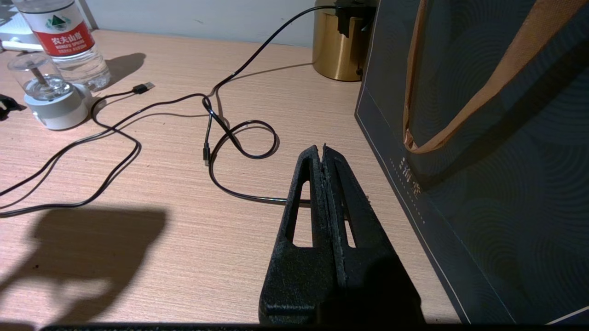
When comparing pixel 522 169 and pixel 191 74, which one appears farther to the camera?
pixel 191 74

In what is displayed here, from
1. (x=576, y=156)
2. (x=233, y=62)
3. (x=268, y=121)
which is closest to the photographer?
(x=576, y=156)

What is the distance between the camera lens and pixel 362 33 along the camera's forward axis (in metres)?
0.456

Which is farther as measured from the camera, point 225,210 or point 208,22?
point 208,22

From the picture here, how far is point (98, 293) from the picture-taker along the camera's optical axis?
26.5cm

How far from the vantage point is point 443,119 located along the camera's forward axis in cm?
23.9

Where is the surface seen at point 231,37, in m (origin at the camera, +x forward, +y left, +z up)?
(0.623, 0.129, 0.270)

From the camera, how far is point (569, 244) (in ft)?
0.520

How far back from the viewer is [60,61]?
43.1cm

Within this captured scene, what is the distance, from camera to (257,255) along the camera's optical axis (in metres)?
0.294

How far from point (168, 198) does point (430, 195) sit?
0.915 ft

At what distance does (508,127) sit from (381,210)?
176 mm

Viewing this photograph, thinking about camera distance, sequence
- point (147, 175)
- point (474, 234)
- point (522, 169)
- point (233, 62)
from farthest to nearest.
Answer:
point (233, 62), point (147, 175), point (474, 234), point (522, 169)

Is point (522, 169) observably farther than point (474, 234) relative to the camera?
No

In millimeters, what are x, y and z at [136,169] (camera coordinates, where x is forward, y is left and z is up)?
(367, 194, -4)

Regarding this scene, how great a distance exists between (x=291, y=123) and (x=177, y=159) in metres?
0.165

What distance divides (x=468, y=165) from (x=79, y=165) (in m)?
0.426

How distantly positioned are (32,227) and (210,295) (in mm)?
210

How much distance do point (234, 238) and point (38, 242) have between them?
19.6cm

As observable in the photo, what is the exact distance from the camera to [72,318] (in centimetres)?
25.1

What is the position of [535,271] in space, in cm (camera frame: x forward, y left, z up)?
(18.1, -15.0, -6.5)

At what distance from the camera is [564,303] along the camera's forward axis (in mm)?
166

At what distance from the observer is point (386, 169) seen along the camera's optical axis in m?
0.362
